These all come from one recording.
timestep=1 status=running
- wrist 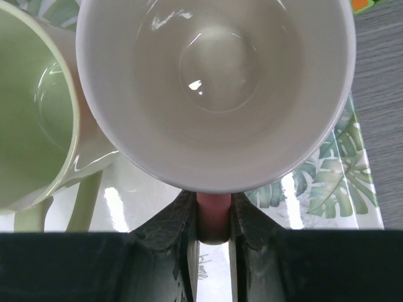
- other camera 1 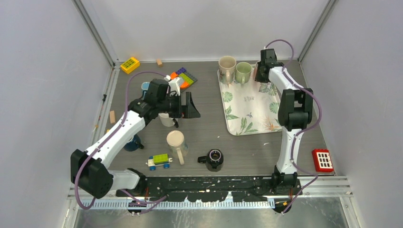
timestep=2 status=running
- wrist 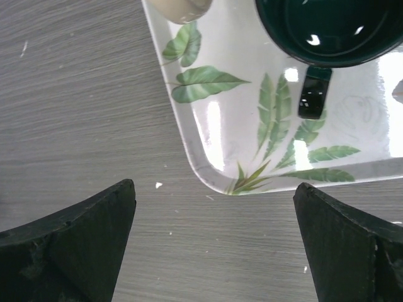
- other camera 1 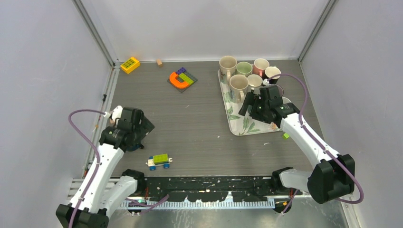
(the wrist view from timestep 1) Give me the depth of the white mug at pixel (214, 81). 13.0 cm
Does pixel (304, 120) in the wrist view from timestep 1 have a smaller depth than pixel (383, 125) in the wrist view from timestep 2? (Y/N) Y
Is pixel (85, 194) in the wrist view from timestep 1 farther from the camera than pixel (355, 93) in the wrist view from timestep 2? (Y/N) N
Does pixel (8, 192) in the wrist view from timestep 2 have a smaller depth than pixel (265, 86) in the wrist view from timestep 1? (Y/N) N
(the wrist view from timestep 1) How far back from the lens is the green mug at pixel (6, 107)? 16.9 cm
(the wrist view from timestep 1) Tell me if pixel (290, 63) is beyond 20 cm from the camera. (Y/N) N
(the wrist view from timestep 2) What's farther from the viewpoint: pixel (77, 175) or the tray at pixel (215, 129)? Pixel (77, 175)
